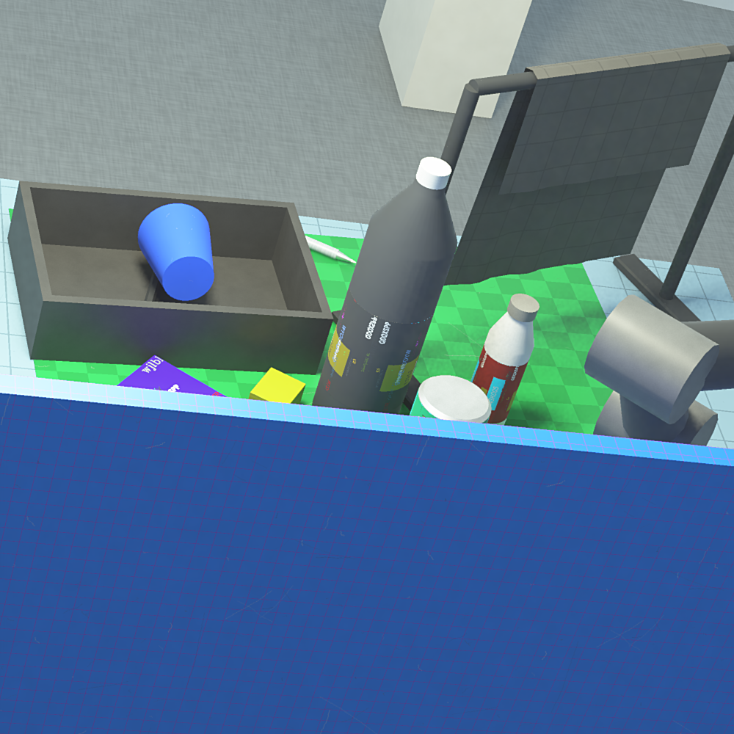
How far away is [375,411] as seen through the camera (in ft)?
7.837

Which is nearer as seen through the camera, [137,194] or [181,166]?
[137,194]

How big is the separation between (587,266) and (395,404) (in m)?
0.467

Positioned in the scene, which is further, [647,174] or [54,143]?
[54,143]

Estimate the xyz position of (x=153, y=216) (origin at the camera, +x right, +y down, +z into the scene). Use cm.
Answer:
(-22.3, -15.7, 249.3)

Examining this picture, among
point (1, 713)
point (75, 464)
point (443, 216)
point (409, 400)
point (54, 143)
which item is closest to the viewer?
point (75, 464)

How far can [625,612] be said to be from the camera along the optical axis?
1859 millimetres

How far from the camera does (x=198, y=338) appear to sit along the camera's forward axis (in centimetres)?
241.1

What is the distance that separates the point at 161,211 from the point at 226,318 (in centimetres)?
16.3

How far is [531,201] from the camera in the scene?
251.5 cm

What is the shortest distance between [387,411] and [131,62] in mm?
1952

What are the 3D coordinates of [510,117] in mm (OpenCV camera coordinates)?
(144, -250, 2399)

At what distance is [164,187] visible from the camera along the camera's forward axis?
154.87 inches

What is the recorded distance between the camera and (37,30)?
4.211 meters

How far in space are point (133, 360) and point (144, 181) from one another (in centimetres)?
155.6

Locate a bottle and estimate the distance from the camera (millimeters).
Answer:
(391, 298), 2302 millimeters

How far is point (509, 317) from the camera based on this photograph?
7.889 ft

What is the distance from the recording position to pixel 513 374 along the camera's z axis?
242.9 centimetres
